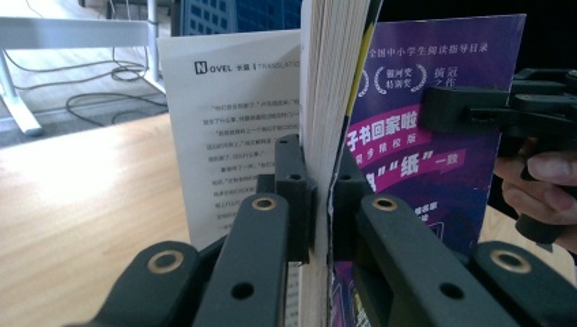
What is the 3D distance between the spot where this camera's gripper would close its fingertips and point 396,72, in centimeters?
7.8

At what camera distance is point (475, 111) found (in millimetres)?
155

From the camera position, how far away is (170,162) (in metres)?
0.39

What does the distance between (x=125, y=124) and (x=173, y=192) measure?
170 mm

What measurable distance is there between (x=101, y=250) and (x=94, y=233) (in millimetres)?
22

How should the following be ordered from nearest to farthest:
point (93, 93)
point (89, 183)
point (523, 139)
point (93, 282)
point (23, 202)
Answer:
point (523, 139), point (93, 282), point (23, 202), point (89, 183), point (93, 93)

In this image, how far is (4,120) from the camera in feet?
4.37

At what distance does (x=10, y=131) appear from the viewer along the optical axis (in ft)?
4.23

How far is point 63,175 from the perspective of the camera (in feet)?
1.09

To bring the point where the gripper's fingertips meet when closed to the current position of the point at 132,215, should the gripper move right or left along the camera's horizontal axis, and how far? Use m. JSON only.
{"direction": "left", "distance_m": 0.169}

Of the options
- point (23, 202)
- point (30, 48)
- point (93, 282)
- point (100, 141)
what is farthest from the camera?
point (30, 48)

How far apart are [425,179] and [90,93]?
1988 millimetres

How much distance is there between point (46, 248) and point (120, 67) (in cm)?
215.1

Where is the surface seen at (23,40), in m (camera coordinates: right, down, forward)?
(-1.239, -0.577, 1.374)

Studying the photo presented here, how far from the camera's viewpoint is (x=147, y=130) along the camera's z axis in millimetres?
444

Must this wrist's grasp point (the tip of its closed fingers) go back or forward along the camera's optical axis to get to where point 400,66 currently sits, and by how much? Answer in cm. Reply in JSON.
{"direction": "forward", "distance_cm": 4.2}

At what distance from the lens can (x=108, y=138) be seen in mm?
406

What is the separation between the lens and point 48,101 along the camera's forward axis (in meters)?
1.52

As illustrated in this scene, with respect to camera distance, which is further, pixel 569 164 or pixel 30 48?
pixel 30 48

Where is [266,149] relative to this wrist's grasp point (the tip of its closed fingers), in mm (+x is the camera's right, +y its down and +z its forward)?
(-17, -3, 57)

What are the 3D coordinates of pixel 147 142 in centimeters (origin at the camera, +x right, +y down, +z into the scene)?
(-20.0, -3.0, 41.9)

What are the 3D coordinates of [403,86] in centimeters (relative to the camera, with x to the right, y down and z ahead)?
(6.0, -4.0, 15.4)

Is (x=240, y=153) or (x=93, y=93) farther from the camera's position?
(x=93, y=93)

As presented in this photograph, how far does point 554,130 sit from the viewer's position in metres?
0.15

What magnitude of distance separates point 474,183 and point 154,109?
5.897 feet

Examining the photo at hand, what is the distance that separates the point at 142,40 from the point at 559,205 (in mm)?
2025

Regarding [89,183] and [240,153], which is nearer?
[240,153]
